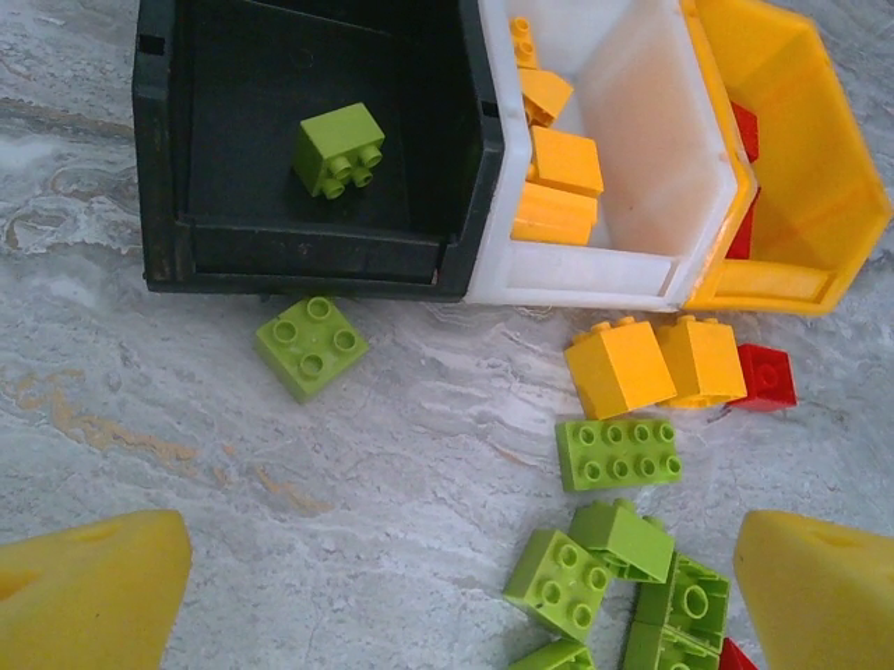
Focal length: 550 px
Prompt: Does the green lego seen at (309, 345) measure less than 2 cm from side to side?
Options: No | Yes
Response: No

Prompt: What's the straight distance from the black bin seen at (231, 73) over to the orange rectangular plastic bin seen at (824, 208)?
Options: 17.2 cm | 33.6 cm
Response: 33.6 cm

